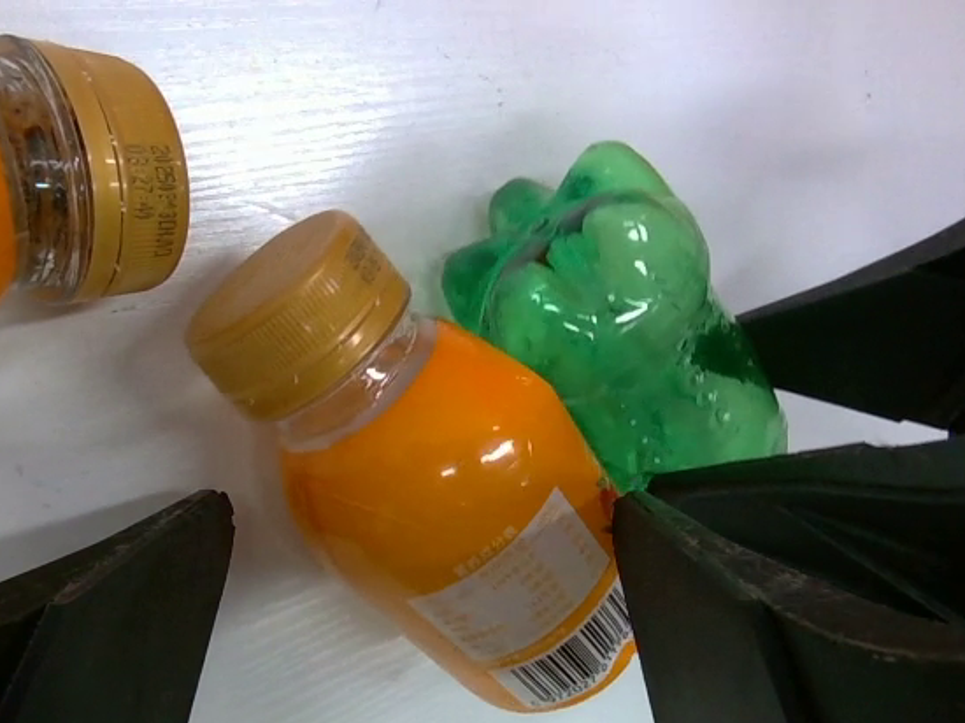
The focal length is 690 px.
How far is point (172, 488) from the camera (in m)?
0.153
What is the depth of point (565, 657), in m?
0.139
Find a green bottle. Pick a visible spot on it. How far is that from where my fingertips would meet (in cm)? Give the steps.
Where the fingertips would meet: pixel (421, 506), depth: about 14.9 cm
Green bottle: pixel (586, 281), depth: about 14.9 cm
Ahead = object depth - fingertip depth = 14.9 - 14.9 = 0.0 cm
Right of the fingertips: about 3.6 cm
Down from the fingertips: about -4.9 cm
Distance = sqrt(ahead^2 + right^2 + down^2) = sqrt(0.0^2 + 3.6^2 + (-4.9)^2) = 6.1 cm
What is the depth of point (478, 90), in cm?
18.3
